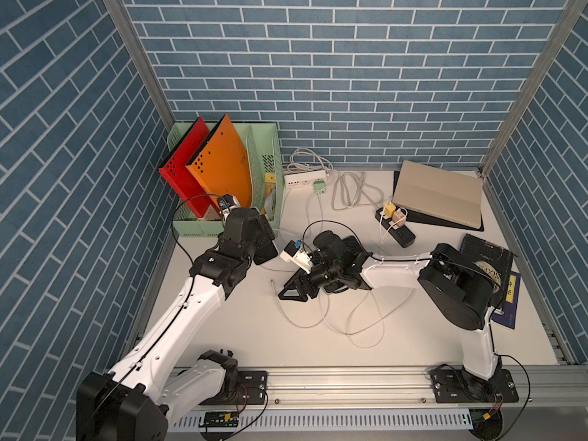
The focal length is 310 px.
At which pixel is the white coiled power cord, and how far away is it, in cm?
(348, 188), 117.9 cm
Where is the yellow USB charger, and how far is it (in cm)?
(389, 209), 102.4 cm
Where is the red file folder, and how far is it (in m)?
(174, 171), 0.843 m
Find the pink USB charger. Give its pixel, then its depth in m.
(399, 217), 1.000 m
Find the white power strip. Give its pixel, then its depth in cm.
(302, 180), 114.9 cm
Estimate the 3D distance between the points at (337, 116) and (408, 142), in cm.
29.6
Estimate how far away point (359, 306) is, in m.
0.886
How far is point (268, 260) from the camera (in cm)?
80.7
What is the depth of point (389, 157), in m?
1.234
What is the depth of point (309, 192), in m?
1.158
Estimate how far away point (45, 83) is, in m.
0.610
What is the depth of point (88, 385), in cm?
38.8
